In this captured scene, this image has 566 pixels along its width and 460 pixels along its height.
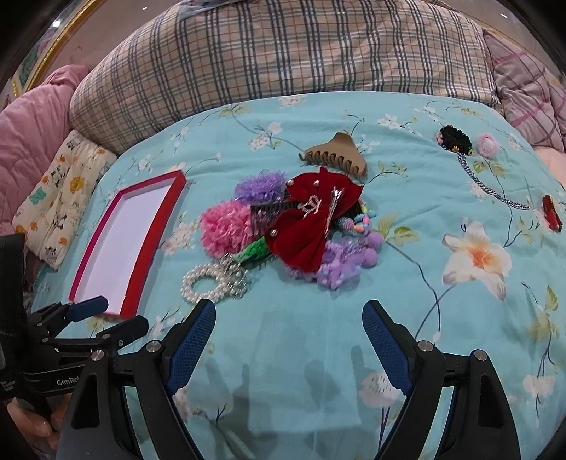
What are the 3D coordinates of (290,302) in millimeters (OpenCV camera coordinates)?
(3, 56, 203)

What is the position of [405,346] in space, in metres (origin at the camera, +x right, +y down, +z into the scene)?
(0.047, 0.041, 0.071)

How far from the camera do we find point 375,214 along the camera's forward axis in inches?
9.20

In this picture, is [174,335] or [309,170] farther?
[309,170]

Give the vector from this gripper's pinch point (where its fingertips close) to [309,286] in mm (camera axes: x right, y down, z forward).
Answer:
(21, 5, 79)

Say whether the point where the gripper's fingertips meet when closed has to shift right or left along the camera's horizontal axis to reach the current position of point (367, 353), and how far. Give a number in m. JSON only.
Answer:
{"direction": "right", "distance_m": 0.062}

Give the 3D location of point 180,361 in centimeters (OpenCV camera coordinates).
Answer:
(-4.2, 4.7, 6.9)

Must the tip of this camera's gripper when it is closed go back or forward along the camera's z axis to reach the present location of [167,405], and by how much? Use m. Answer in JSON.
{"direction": "back", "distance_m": 0.084}

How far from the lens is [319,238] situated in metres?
0.208

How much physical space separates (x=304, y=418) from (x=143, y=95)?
72.3cm

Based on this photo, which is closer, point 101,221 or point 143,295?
point 143,295

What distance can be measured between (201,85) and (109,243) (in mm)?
426

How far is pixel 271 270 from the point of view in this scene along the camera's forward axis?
9.34 inches

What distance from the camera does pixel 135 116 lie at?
0.441m

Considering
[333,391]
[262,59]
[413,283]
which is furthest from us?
[262,59]

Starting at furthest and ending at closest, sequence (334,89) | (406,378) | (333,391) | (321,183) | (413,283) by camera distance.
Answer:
(334,89) > (321,183) > (413,283) > (333,391) > (406,378)

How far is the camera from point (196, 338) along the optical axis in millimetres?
88

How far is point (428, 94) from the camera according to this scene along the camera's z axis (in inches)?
15.40

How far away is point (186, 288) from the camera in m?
0.243

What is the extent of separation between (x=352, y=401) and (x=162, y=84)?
0.697 metres

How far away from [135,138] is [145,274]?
0.522 m

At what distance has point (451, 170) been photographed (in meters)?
0.237

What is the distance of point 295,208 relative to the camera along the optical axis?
0.794 ft

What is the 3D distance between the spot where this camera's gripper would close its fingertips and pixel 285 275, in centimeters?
9.9

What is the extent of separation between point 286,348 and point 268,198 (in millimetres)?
191

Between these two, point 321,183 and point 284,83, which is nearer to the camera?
point 321,183

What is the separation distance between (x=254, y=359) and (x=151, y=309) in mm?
159
